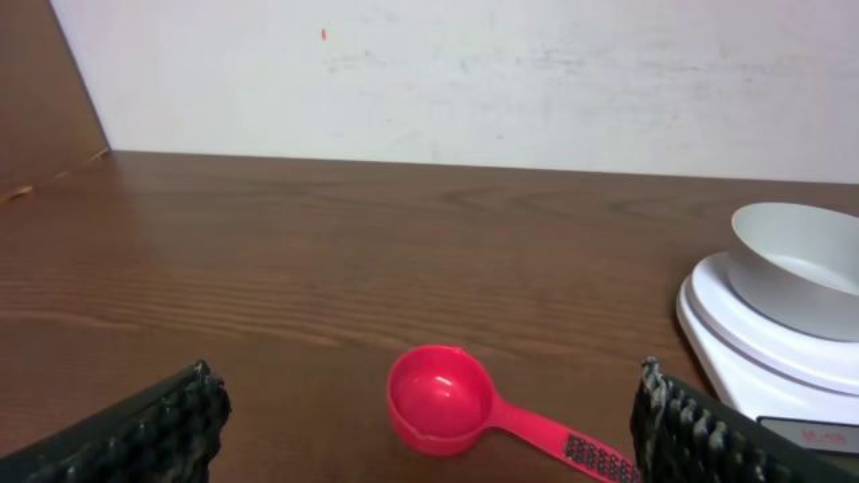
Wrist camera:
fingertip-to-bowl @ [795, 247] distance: 0.386 meters
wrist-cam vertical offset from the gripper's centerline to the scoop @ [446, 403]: down by 0.145 meters
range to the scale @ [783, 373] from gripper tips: 0.289 meters
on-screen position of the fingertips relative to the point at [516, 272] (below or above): below
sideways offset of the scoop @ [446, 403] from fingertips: right by 0.009 meters
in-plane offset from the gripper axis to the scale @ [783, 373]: right by 0.222 meters, then down by 0.123 meters
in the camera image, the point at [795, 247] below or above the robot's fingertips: above
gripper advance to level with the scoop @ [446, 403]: 0.135 meters
